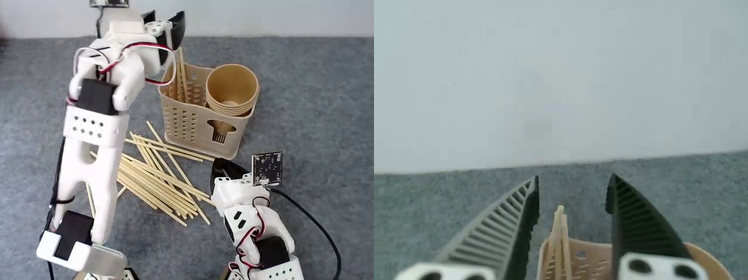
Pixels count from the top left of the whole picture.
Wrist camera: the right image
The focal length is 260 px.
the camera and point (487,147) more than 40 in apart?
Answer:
no
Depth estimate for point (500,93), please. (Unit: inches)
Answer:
14.4 in
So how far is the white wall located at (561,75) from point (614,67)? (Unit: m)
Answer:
0.080 m
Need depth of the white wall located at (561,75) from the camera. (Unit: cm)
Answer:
37.0 cm
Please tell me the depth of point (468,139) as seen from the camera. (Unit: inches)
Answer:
16.0 in
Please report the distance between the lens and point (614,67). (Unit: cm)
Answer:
38.4 cm
